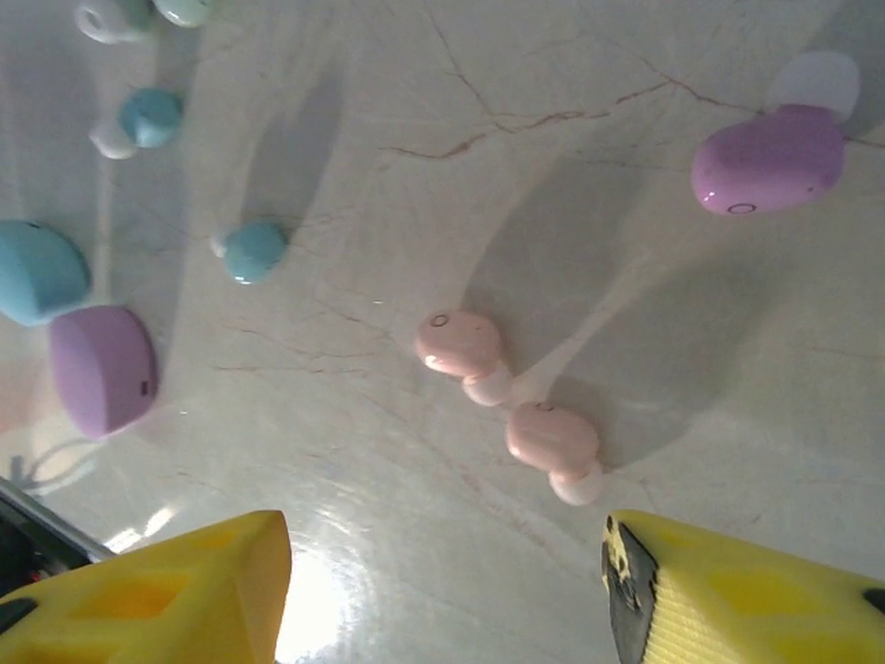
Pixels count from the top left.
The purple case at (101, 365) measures 0.05 m across.
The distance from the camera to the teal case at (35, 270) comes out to 0.22 m.
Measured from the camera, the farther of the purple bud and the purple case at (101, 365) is the purple case.
